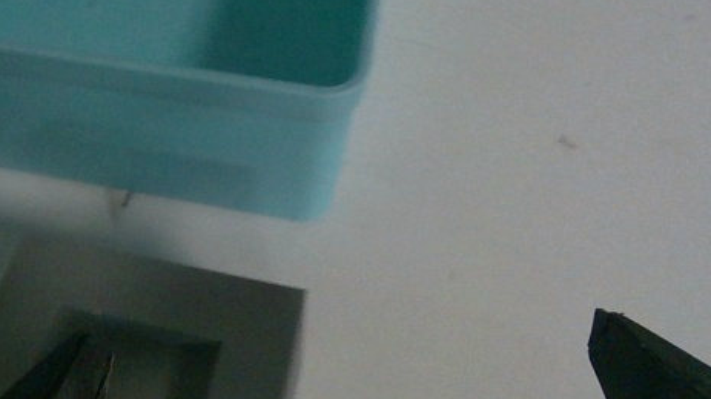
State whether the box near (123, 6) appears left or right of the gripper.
Left
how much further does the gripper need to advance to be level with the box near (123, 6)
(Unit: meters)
0.271 meters
